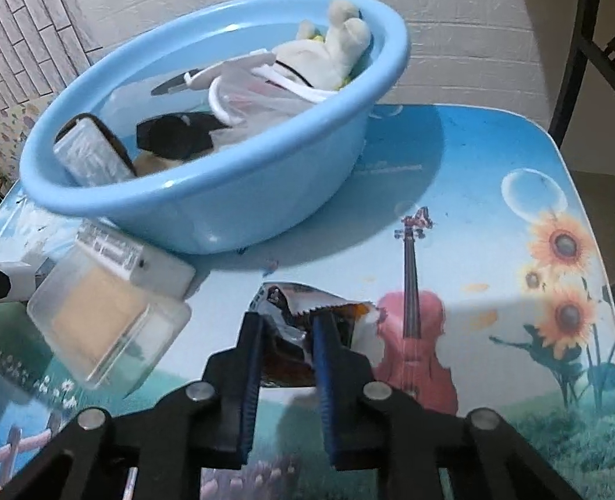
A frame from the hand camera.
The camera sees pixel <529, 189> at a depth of 203 mm.
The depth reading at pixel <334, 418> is 73 mm.
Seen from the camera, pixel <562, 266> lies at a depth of 168 mm.
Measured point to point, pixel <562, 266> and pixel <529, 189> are 61 mm apart.
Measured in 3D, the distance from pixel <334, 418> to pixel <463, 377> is 102 mm.
